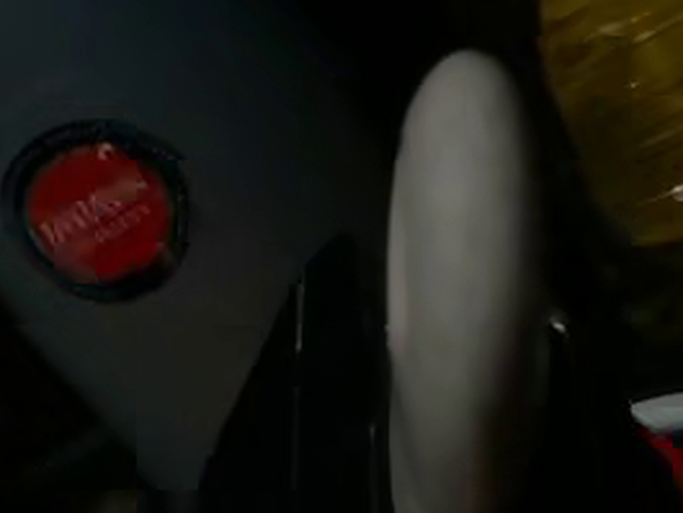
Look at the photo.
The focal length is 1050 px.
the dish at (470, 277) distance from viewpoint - 6 centimeters
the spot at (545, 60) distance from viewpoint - 37 centimeters
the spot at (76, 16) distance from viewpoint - 27 centimeters
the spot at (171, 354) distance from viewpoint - 31 centimeters
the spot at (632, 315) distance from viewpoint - 41 centimeters
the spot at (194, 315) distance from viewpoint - 30 centimeters
